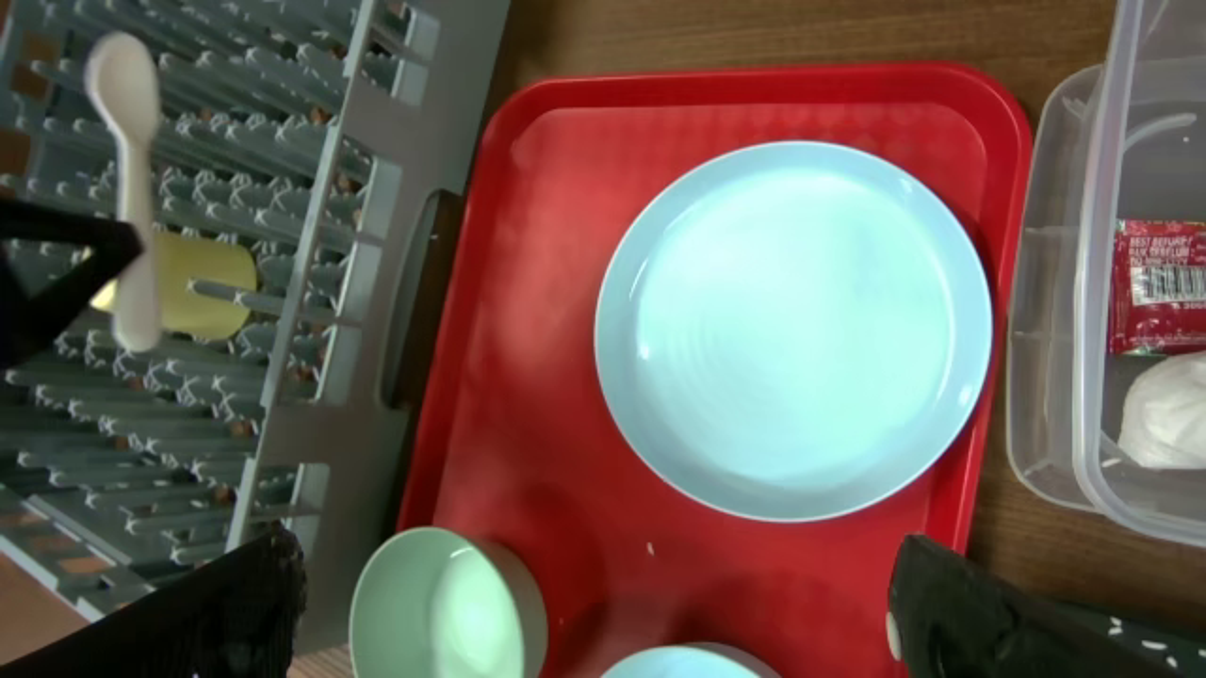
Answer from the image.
Is the white tissue neither right of the centre nor in the exact middle of the photo?
A) no
B) yes
Answer: A
With x increasing rightward, is the step dx from the image centre to the white tissue positive?
A) no
B) yes
Answer: B
